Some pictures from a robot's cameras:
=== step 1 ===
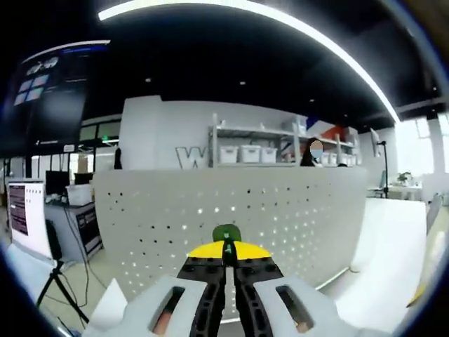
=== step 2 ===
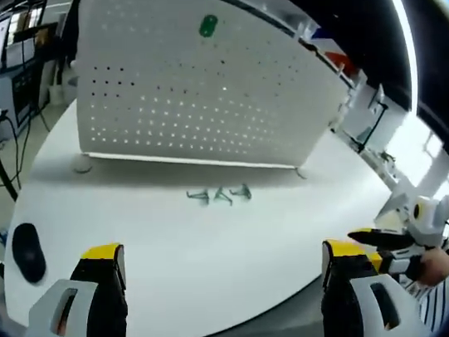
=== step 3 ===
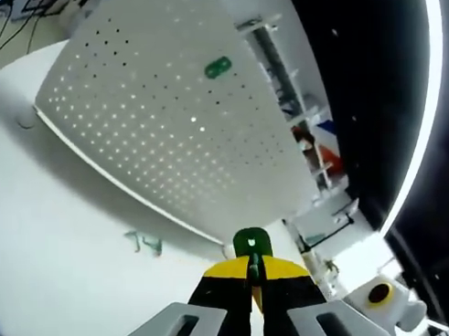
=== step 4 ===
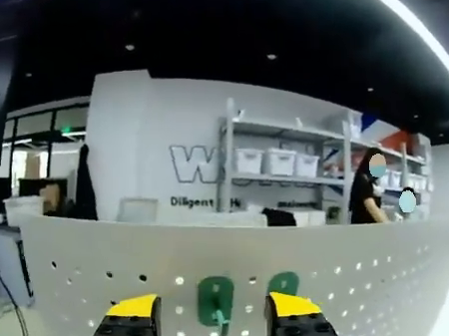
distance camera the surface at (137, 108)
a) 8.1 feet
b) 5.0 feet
a

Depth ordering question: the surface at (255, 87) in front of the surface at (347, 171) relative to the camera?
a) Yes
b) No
b

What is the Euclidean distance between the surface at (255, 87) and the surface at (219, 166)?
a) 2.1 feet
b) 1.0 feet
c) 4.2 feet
c

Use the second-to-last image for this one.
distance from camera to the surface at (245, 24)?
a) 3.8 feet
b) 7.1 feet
b

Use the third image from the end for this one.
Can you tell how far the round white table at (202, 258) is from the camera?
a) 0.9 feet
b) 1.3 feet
a

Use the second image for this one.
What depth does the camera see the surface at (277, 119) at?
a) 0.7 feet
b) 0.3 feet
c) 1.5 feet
c

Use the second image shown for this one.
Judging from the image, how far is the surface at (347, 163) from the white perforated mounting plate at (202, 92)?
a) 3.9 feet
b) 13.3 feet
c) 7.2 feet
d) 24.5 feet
a

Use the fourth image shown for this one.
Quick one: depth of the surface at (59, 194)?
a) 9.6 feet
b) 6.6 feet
b

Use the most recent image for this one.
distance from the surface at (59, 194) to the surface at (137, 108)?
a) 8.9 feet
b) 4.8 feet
b

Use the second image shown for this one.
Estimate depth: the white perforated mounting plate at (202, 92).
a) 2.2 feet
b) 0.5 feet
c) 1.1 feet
c

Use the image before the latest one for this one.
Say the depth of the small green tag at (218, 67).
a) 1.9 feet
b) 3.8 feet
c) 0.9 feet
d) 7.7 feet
c

